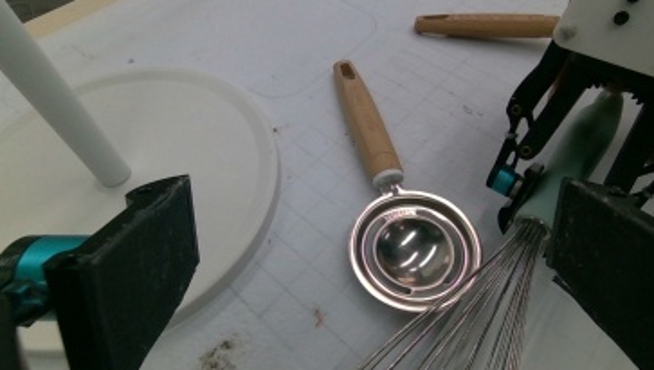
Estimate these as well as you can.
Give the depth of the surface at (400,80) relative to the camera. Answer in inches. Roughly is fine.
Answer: 12 inches from the camera.
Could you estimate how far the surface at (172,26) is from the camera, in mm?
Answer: Its depth is about 363 millimeters.
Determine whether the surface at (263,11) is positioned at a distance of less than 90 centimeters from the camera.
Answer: yes
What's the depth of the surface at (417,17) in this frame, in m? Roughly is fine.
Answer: Estimated at 0.36 meters.
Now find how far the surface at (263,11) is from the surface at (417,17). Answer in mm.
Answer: It comes to 147 millimeters.
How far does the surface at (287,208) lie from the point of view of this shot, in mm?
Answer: Maybe 252 millimeters.
